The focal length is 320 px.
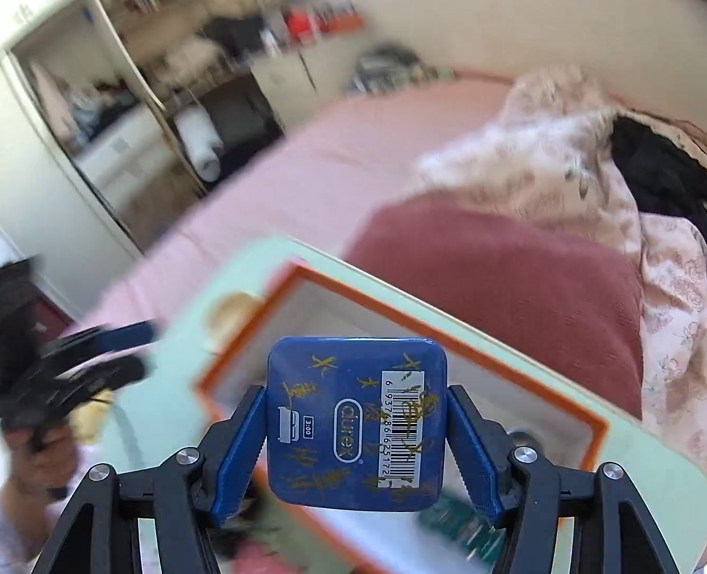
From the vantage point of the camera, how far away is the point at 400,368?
0.325 ft

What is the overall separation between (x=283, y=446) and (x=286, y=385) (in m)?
0.021

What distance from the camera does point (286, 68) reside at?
0.949 m

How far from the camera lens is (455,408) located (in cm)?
9.4

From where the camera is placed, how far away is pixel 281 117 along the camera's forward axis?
1.081 metres

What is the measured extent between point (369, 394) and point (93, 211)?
1.609 meters

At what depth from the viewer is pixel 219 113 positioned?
40.56 inches

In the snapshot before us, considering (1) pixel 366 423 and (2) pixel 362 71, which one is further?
(2) pixel 362 71

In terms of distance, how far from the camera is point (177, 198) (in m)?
1.215

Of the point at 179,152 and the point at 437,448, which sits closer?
the point at 437,448

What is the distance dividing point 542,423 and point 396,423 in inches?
5.61

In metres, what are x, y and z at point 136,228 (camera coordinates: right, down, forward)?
(-0.975, -0.282, 1.205)

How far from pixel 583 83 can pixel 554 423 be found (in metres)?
0.773

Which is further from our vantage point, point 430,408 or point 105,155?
point 105,155

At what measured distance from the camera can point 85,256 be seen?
1106 mm

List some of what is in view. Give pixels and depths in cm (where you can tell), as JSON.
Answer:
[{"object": "blue tin", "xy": [355, 424], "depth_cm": 9.7}, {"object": "orange box", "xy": [594, 424]}]

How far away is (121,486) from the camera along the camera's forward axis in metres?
0.057

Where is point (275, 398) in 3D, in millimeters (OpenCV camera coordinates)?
(-27, 38, 103)
